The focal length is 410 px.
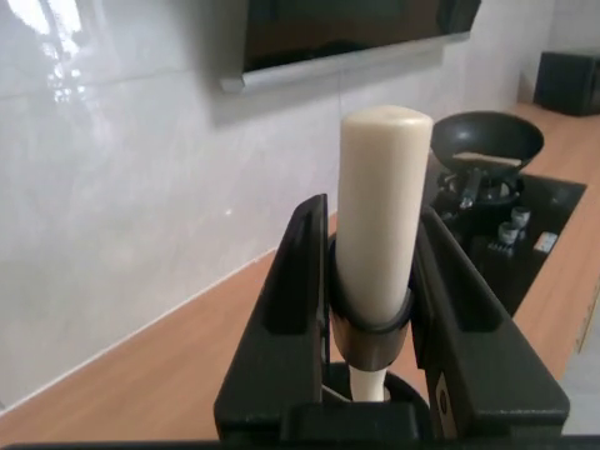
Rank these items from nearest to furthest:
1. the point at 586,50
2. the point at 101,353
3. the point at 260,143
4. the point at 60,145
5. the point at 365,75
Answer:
the point at 60,145 < the point at 101,353 < the point at 260,143 < the point at 365,75 < the point at 586,50

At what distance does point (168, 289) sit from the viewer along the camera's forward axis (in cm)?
75.0

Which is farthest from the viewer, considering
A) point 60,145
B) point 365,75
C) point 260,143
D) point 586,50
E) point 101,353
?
point 586,50

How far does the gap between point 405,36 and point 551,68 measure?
1.083 metres

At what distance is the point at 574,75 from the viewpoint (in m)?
1.507

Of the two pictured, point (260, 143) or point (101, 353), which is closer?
point (101, 353)

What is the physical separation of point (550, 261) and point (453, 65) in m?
0.782

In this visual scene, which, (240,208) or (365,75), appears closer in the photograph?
(240,208)

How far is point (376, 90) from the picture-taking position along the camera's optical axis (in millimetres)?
1044

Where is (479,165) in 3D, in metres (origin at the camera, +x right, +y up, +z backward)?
(0.422, 0.141, -0.935)

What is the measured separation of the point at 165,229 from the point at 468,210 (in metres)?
0.679

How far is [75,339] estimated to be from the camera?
65.2 centimetres

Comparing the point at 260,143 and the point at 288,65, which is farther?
the point at 260,143

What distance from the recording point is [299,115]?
87.4 cm

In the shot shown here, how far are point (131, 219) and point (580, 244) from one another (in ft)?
2.794

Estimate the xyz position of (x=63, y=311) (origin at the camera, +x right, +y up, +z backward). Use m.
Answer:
(-0.348, -0.128, -0.625)

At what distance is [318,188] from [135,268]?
1.477ft

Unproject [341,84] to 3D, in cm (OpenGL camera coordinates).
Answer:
(9.7, 32.6, -94.5)

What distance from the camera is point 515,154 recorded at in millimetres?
1046

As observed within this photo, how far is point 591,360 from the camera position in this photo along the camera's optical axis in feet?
4.631

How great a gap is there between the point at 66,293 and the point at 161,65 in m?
0.364

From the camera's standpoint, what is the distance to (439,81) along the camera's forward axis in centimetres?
125.0

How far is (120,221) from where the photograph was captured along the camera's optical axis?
0.650 metres
